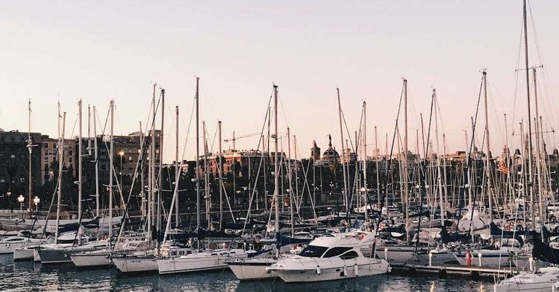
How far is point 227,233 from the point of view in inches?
2286

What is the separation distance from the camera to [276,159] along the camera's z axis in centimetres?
5918

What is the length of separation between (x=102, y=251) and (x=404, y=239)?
28236mm

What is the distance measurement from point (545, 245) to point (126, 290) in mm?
28264

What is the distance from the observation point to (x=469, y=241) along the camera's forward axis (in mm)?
53694

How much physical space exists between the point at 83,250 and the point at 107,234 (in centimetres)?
1293

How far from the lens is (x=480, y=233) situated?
60062 millimetres

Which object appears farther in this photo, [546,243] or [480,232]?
[480,232]

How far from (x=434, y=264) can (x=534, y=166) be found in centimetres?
2942

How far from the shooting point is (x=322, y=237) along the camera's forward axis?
4735 centimetres

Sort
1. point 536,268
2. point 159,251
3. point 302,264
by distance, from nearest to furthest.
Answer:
point 536,268 < point 302,264 < point 159,251

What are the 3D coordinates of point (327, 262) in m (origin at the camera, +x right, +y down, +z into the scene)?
(3.43, 8.39, 45.83)

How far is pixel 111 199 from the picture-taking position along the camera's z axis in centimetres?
5800

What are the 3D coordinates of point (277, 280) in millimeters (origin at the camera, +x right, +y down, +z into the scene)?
(-148, 9881, 46727)

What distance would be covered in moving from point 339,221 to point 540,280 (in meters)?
40.1

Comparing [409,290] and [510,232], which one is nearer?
[409,290]

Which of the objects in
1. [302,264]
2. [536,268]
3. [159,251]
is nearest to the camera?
[536,268]

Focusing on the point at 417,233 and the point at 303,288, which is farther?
the point at 417,233

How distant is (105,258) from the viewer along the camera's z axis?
5734 cm

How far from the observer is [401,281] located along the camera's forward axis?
46.5 metres

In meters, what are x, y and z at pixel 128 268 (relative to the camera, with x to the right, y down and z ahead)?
(-12.10, 9.86, 51.28)

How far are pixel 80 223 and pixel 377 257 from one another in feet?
96.1

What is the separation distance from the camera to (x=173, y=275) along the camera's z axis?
50891 millimetres
